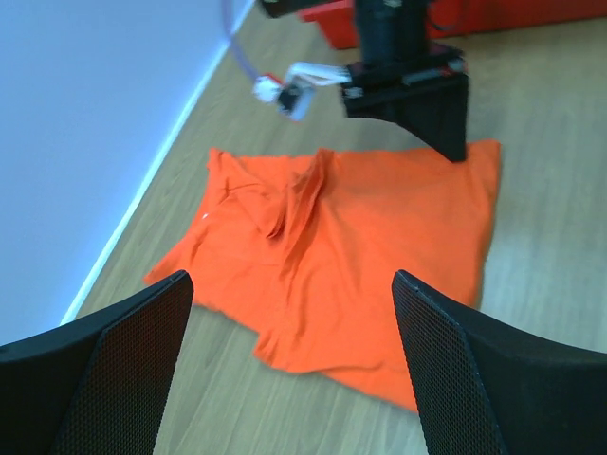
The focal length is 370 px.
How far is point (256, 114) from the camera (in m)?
0.584
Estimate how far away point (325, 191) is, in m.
0.430
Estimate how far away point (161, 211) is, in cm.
59.5
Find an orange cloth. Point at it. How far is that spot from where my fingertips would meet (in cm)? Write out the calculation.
Where the fingertips would meet: pixel (290, 278), depth ≈ 14.9 cm
Orange cloth: pixel (294, 246), depth ≈ 39.5 cm
Forward = object depth - fingertip depth = 39.5 - 14.9 = 24.6 cm
Right of the fingertips ≈ -0.6 cm
Down from the fingertips ≈ -0.3 cm
Distance = √(forward² + right² + down²) = √(24.6² + (-0.6)² + (-0.3)²) = 24.6 cm
